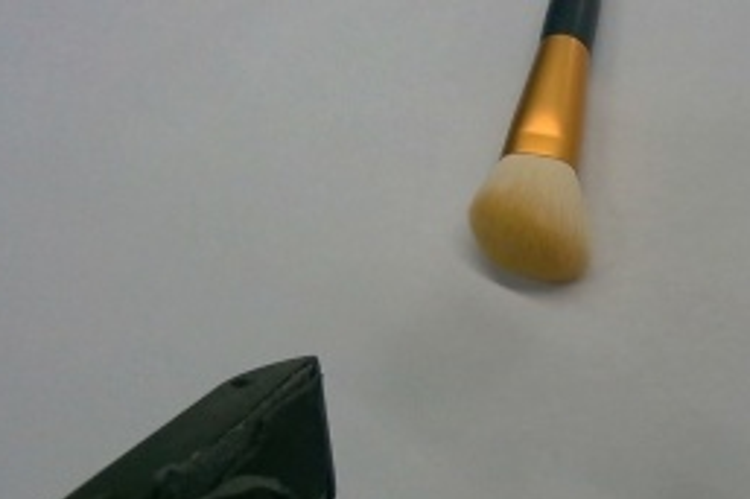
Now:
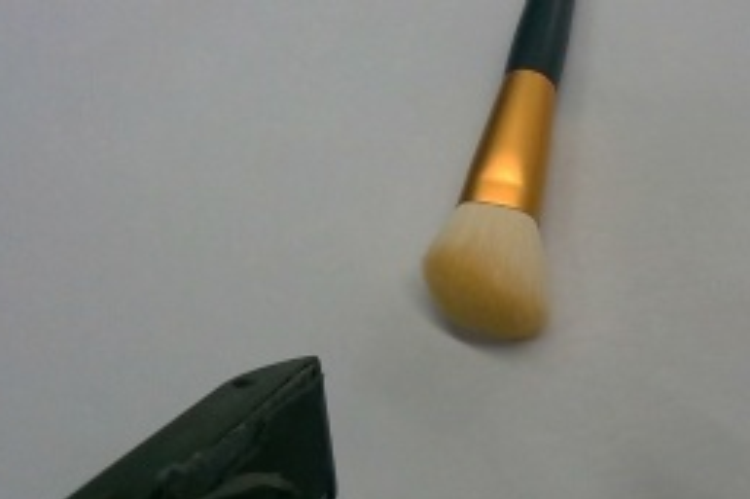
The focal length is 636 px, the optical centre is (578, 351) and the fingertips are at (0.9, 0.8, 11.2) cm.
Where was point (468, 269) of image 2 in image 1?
[513, 211]
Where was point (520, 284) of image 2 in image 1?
[563, 224]
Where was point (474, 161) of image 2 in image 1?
[514, 119]
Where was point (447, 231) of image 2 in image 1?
[492, 180]
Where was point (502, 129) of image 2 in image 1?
[541, 88]
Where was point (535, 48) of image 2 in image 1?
[568, 16]
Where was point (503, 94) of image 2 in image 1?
[539, 58]
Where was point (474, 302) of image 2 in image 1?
[518, 242]
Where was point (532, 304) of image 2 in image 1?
[574, 244]
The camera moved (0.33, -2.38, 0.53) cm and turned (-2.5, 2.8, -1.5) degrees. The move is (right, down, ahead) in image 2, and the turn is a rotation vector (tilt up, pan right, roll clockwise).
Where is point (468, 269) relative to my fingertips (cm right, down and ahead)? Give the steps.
In image 1: (513, 211)
Lens distortion: small
Without the rotation = (513, 211) rotated by (2.5, -2.8, 1.5) degrees = (485, 179)
Disparity in y = 179 − 269 = -90 px
Pixels from centre = 179 − 351 = -172 px
Depth = (focal length × move down − pixels from centre × move ahead) ÷ disparity = (636 × (-2.38) − (-172) × 0.53) ÷ (-90) = (-1513.68 − (-91.16)) ÷ (-90) = -1422.52 ÷ (-90) = 15.8 cm
Right of the camera = (x − centre x) × depth ÷ focal length = (468 − 578) × 15.8 ÷ 636 = -2.7 cm
Down from the camera = (y − centre y) × depth ÷ focal length = (269 − 351) × 15.8 ÷ 636 = -2.0 cm
From the fingertips = (right, down, depth) − fingertips = (-2.7, -2.0, 15.8) − (0.9, 0.8, 11.2) = (-3.6, -2.8, 4.6) cm
Would the fingertips close on that exact spot? no
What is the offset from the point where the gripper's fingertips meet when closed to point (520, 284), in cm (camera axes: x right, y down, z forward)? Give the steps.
In image 1: (563, 224)
Lens distortion: small
Without the rotation = (563, 224) rotated by (2.5, -2.8, 1.5) degrees = (535, 194)
Disparity in y = 194 − 284 = -90 px
Pixels from centre = 194 − 351 = -157 px
Depth = (focal length × move down − pixels from centre × move ahead) ÷ disparity = (636 × (-2.38) − (-157) × 0.53) ÷ (-90) = (-1513.68 − (-83.21)) ÷ (-90) = -1430.47 ÷ (-90) = 15.9 cm
Right of the camera = (x − centre x) × depth ÷ focal length = (520 − 578) × 15.9 ÷ 636 = -1.5 cm
Down from the camera = (y − centre y) × depth ÷ focal length = (284 − 351) × 15.9 ÷ 636 = -1.7 cm
From the fingertips = (right, down, depth) − fingertips = (-1.5, -1.7, 15.9) − (0.9, 0.8, 11.2) = (-2.4, -2.5, 4.7) cm
Would the fingertips close on that exact spot? no
